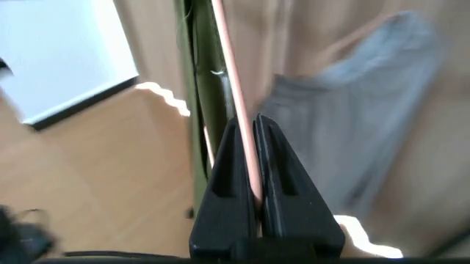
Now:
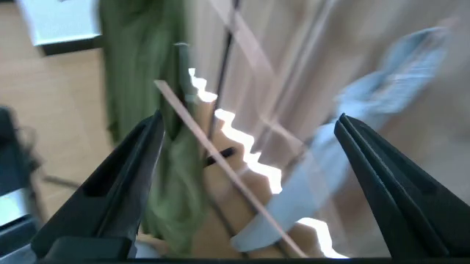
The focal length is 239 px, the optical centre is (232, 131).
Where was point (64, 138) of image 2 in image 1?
[74, 209]
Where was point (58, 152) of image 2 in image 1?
[72, 224]
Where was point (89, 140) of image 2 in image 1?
[98, 203]
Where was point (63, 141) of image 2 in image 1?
[74, 212]
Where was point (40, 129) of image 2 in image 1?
[49, 206]
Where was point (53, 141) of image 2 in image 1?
[64, 214]
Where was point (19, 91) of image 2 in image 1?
[20, 175]
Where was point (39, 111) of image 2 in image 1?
[44, 189]
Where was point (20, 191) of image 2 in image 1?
out of view
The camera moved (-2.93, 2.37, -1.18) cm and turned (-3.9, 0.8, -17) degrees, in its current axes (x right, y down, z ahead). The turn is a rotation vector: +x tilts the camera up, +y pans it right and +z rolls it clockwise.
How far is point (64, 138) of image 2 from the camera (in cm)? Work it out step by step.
Same point in image 1: (74, 209)
Lens distortion: small
With the camera's turn undone = (74, 209) rotated by (3.9, -0.8, 17) degrees = (58, 143)
Shift in x = 58 - 64 = -6 px, too small to triangulate
Depth by eye ≈ 136.3 cm
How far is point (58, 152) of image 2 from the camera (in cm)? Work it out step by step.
Same point in image 1: (72, 224)
Lens distortion: small
With the camera's turn undone = (72, 224) rotated by (3.9, -0.8, 17) degrees = (52, 156)
Shift in x = 52 - 58 = -6 px, too small to triangulate
Depth by eye ≈ 130.5 cm
